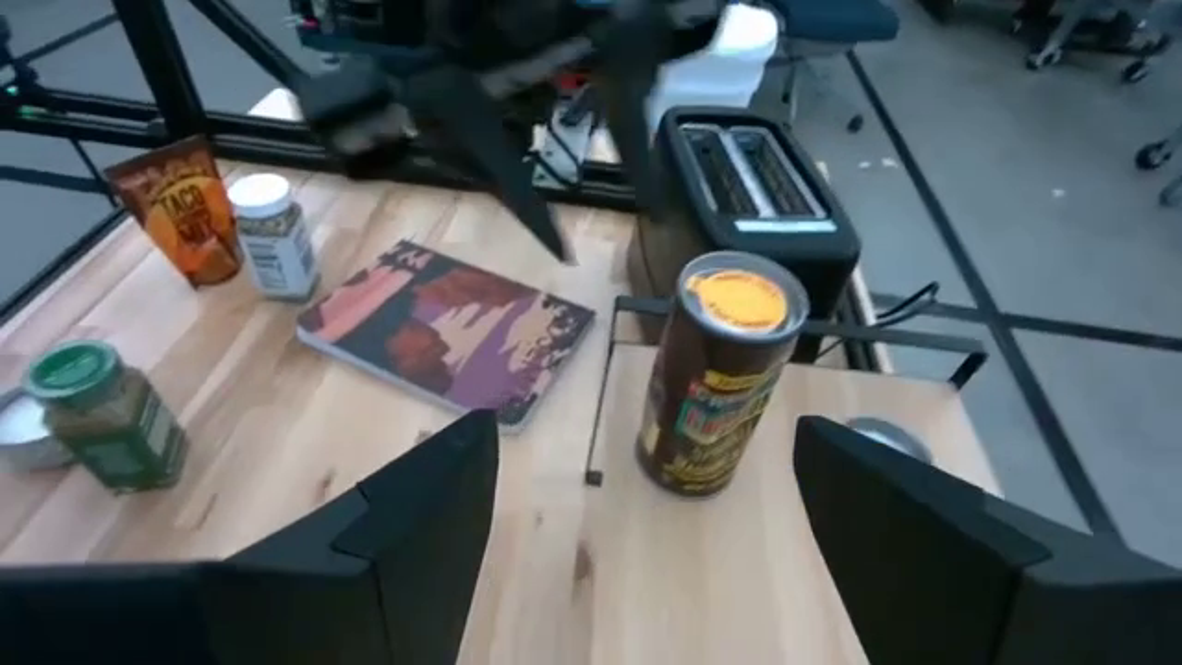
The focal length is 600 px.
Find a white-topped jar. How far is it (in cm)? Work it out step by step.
Location: (268, 213)
Opposite edges: (255, 173), (291, 299)
Size in the image = √((291 − 255)² + (299 − 173)²) = 131 px
Actual size ≈ 10.9 cm
Distance from the camera = focal length × actual size ÷ size in the image = 600 × 10.9 ÷ 131 = 49.9 cm
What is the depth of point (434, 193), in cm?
67.8
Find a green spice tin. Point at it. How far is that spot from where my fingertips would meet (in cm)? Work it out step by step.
Where the fingertips would meet: at (652, 439), depth ≈ 10.9 cm
Green spice tin: at (108, 416), depth ≈ 35.0 cm
Forward = object depth − fingertip depth = 35.0 − 10.9 = 24.1 cm
Right of the fingertips ≈ -29.9 cm
Down from the fingertips ≈ 2.8 cm
Total distance = √(forward² + right² + down²) = √(24.1² + (-29.9)² + 2.8²) = 38.5 cm
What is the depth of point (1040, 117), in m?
2.85
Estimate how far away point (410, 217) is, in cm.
64.4
